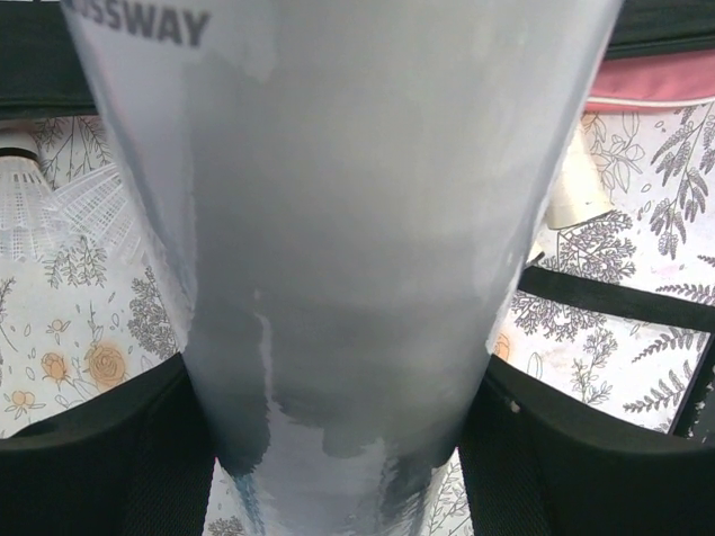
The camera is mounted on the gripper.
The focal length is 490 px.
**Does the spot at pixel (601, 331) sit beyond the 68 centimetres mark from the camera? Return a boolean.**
False

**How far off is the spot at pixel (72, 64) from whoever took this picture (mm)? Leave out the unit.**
242

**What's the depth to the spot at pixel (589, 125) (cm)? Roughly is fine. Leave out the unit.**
27

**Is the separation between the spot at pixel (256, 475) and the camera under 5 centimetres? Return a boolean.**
False

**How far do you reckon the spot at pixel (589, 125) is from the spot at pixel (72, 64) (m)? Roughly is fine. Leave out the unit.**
0.28

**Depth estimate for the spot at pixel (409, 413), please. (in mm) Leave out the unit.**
84

